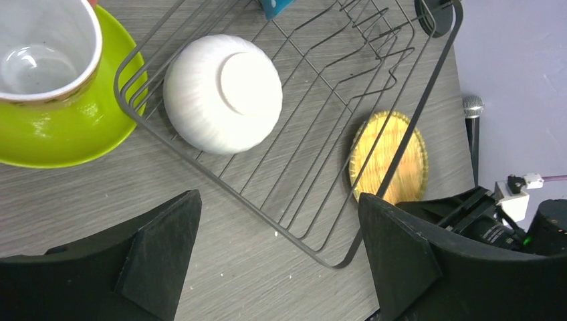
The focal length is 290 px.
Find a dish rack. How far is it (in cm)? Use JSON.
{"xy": [345, 68], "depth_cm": 43.6}
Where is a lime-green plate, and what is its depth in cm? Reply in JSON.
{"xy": [55, 138], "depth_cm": 24.1}
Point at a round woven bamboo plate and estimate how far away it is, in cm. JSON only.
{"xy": [406, 188], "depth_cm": 48.8}
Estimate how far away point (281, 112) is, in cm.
37.3
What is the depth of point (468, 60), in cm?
63.3
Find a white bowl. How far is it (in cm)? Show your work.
Position in the image: (223, 96)
Edges: (178, 56), (267, 134)
Size in pixels = sqrt((267 - 178)^2 + (134 - 56)^2) = 118 px
Real size: about 10.4 cm
Depth = focal length * real size / size in pixels = 290 * 10.4 / 118 = 25.6 cm
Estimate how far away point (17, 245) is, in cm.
23.2
